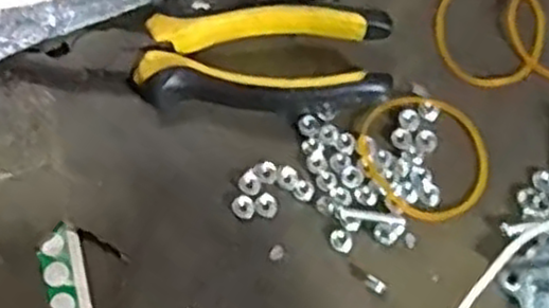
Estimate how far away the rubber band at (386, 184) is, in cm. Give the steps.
Edge pixels: (356, 154), (489, 155)
Real span ≈ 5.7 cm
Apparent span = √((489 - 356)² + (155 - 154)²) = 133 px
Focal length ≈ 770 px
Distance from the camera = focal length × real span / apparent span = 770 × 5.7 / 133 = 33.0 cm
